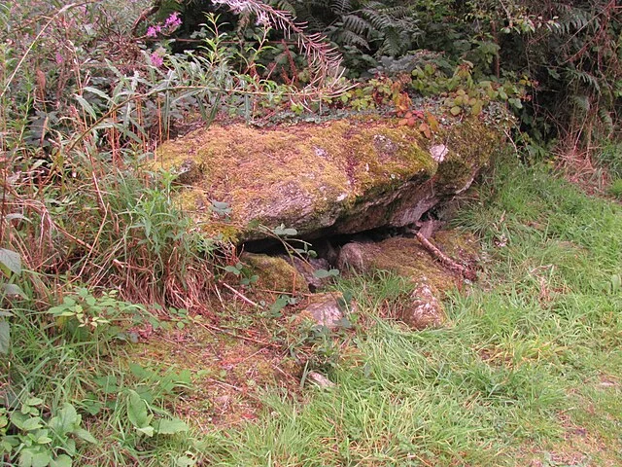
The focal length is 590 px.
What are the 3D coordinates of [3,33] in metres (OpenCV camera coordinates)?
(-1.55, -1.01, 2.99)

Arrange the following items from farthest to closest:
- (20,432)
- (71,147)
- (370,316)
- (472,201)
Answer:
(472,201) > (370,316) > (71,147) > (20,432)

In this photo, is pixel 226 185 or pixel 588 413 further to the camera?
pixel 226 185

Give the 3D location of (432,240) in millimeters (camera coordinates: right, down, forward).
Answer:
(841, 50, 4078)

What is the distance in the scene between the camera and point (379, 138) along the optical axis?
3.94m

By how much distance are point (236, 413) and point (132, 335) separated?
591 millimetres

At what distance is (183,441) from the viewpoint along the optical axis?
2.34 metres

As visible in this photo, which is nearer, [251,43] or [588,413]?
[588,413]

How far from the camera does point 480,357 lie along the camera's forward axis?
3.09 metres

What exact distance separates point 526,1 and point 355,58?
1.47m

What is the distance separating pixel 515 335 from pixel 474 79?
249 centimetres

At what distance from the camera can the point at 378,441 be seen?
2.48m

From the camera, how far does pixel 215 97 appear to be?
8.79 ft

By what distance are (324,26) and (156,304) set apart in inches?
126

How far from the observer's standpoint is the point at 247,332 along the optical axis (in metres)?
3.03

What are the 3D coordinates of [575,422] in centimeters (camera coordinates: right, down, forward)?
(123, 88, 275)

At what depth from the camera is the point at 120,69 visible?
376cm

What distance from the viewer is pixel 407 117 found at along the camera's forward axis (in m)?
4.10

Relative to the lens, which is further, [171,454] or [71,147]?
[71,147]

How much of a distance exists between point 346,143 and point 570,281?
1700 mm

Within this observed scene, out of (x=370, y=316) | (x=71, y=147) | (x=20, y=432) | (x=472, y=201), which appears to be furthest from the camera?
(x=472, y=201)

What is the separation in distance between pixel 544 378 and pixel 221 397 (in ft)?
5.21

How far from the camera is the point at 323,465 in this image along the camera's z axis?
93.0 inches
